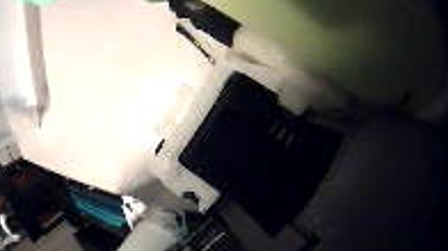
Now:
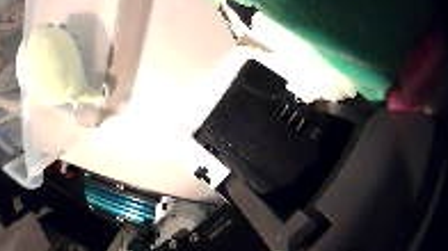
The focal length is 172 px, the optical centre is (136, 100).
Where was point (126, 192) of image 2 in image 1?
[96, 194]
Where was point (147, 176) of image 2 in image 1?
[88, 172]
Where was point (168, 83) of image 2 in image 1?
[63, 63]
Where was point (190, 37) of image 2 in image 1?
[65, 8]
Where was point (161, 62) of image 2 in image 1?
[54, 45]
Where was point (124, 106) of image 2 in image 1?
[47, 99]
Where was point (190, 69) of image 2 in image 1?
[73, 40]
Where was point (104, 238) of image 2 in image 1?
hidden
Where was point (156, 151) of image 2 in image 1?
[82, 141]
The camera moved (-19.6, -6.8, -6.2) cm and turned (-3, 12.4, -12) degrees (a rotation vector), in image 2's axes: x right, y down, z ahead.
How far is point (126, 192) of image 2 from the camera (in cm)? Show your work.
Same point in image 1: (96, 194)
Lens distortion: too large to triangulate
Estimated depth ≈ 42.7 cm
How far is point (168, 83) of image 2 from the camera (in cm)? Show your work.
Same point in image 1: (63, 63)
Lens distortion: small
With the camera's turn undone = (63, 63) rotated by (3, -12.4, 12) degrees = (25, 28)
Parallax in x = 25 − 168 = -143 px
Pixels from centre = 25 − 136 = -111 px
Depth = (focal length × move right − pixels from centre × move ahead) ÷ parallax = (172 × (-19.6) − (-111) × (-6.2)) ÷ (-143) = (-3371.2 − 688.2) ÷ (-143) = -4059.4 ÷ (-143) = 28.4 cm
